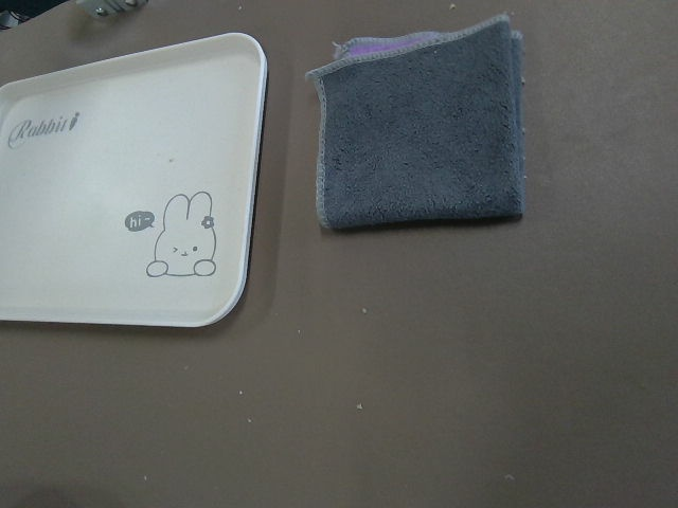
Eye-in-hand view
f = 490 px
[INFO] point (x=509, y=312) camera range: 0.27 m
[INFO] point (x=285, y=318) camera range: 0.32 m
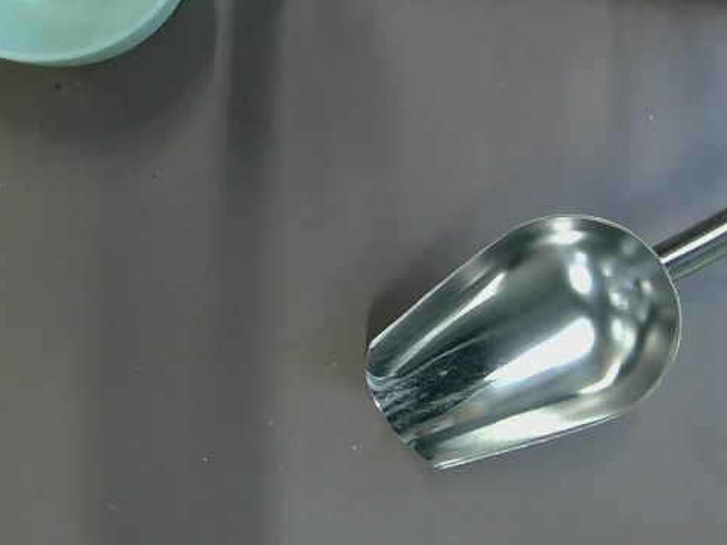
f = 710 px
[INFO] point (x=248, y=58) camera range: 0.36 m
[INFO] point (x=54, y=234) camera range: 0.35 m
